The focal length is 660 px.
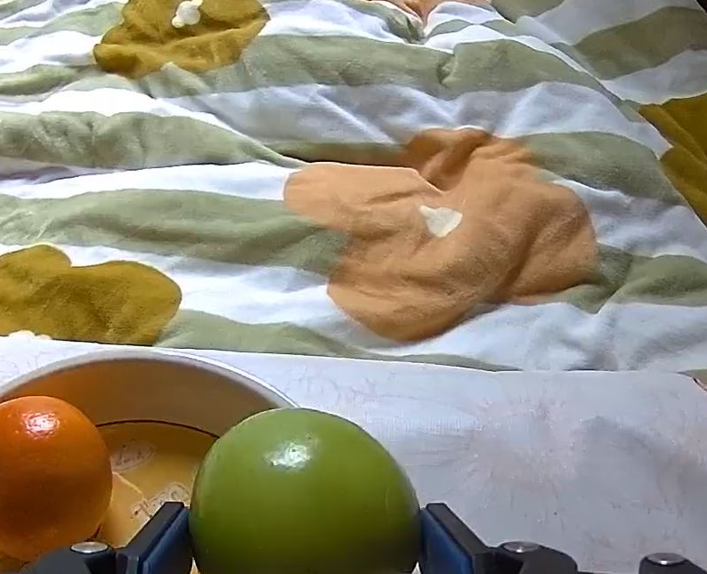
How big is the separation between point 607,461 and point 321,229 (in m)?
0.368

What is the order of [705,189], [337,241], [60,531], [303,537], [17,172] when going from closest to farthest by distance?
1. [303,537]
2. [60,531]
3. [337,241]
4. [705,189]
5. [17,172]

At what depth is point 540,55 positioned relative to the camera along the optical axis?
2.296 ft

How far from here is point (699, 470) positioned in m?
0.249

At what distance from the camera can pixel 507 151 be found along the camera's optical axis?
2.122 feet

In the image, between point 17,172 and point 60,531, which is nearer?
point 60,531

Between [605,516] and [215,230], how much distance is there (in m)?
0.438

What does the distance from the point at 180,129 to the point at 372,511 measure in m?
0.647

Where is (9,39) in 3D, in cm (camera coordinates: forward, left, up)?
(88.4, 52.0, 40.0)

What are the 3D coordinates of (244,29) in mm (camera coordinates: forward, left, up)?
(757, 126, 314)

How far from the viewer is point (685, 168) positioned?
0.645 m

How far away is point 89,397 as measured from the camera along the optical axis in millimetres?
258

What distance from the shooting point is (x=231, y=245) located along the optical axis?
58.1 centimetres

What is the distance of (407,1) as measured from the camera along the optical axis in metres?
0.871

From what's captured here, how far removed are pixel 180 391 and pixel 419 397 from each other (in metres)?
0.103

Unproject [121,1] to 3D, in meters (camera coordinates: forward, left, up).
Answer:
(0.876, 0.330, 0.431)

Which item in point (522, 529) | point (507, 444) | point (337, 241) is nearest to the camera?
point (522, 529)

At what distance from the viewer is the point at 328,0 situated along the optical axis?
76.5 centimetres

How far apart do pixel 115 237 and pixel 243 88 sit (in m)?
0.231

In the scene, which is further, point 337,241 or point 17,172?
point 17,172

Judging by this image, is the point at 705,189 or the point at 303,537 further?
the point at 705,189

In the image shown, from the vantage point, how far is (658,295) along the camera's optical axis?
540mm

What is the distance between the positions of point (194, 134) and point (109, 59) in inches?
9.15
